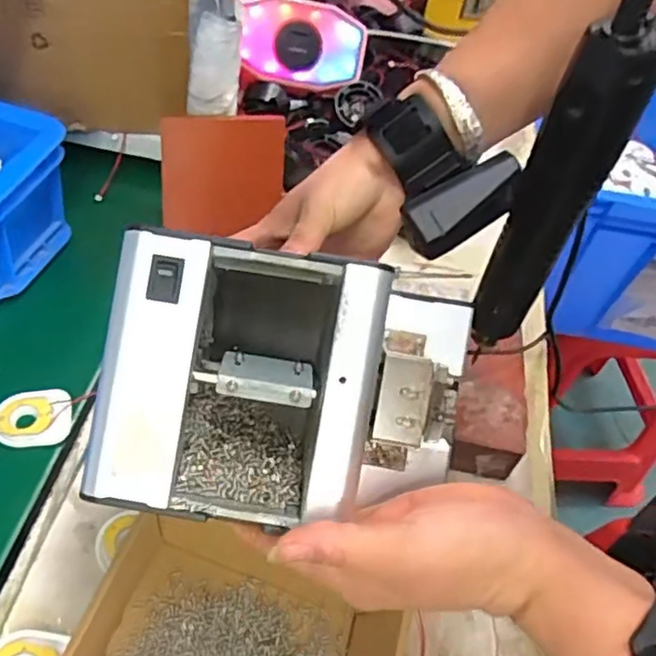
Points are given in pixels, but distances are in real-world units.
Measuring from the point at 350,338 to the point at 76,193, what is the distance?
1.581 feet

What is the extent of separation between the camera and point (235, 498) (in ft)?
0.987

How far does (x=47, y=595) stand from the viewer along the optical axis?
0.382 meters

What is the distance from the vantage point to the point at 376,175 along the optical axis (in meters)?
0.399

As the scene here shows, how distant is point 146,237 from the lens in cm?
28.5

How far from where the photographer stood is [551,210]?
1.195ft

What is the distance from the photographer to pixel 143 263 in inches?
11.25

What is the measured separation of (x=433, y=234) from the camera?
15.01 inches

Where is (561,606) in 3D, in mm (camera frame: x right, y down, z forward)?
(84, 105, 253)

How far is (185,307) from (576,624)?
0.199 meters

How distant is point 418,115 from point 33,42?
41.0 centimetres

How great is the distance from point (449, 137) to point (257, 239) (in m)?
0.127

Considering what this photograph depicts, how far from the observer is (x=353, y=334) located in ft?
0.958

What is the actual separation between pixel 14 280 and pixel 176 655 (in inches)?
14.16

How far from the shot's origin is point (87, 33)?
0.592 m

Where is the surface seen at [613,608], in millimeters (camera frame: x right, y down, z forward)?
(101, 103, 251)

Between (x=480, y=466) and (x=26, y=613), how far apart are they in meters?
0.320

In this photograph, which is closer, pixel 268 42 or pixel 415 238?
pixel 415 238

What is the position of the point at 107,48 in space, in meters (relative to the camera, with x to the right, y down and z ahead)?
(-0.214, -0.263, 0.606)
